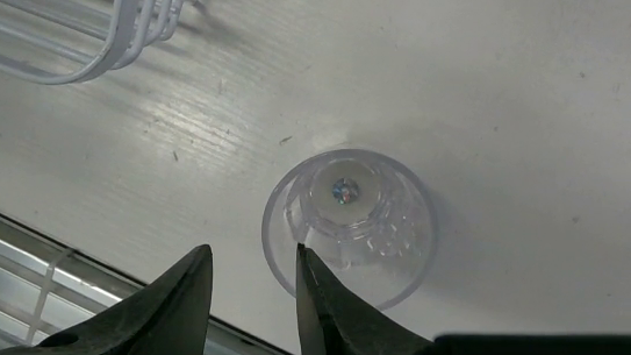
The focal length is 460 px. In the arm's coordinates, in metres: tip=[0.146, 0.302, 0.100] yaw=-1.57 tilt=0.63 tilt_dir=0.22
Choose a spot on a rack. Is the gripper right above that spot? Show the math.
Rack: pixel (45, 4)
Going straight down, the gripper lands at: (288, 191)
Offset right in the image ~ -0.123 m
Offset up in the image ~ 0.095 m
Image right, in the arm's axes = (cos(yaw), sin(yaw)) = (cos(-1.57), sin(-1.57)) = (0.001, -1.000)
Image up, in the arm's axes = (-sin(yaw), cos(yaw)) = (1.000, 0.001)
Move = offset right * image right + offset up * image up = -0.123 * (0.001, -1.000) + 0.095 * (1.000, 0.001) = (0.095, 0.123) m
Target = tip + move = (0.146, 0.302) + (0.095, 0.123) = (0.241, 0.425) m
Distance to move = sqrt(0.095**2 + 0.123**2) = 0.155 m
Lined up (within 0.02 m)? 0.155 >= 0.02, so no
